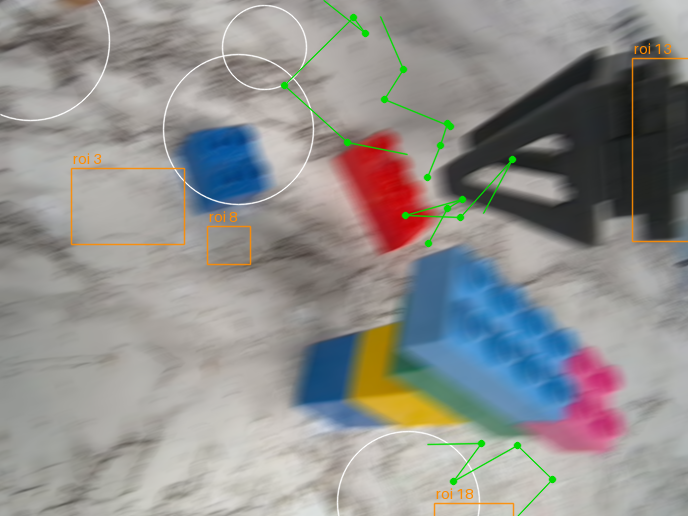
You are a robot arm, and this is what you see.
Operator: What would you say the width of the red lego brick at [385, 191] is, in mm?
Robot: 35 mm.
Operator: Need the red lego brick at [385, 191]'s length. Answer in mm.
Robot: 63 mm.
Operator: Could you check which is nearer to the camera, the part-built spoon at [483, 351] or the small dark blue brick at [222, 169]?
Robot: The part-built spoon.
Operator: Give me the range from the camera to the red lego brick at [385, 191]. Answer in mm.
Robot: 297 mm.
